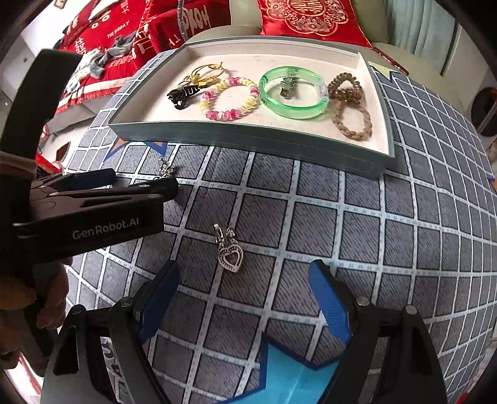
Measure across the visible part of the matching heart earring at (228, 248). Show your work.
Actual span: about 3.1 cm
Edge pixels: (226, 229), (232, 272)
Apparent span = sqrt((232 - 226)^2 + (272 - 229)^2) = 43 px
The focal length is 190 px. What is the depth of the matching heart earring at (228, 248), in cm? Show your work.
Distance = focal length * actual span / apparent span = 190 * 3.1 / 43 = 13.7 cm
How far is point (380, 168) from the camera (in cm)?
11.7
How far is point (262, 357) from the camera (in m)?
0.105
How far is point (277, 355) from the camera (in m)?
0.104
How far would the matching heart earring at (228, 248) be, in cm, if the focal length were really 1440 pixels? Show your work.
Distance = focal length * actual span / apparent span = 1440 * 3.1 / 43 = 103.8 cm
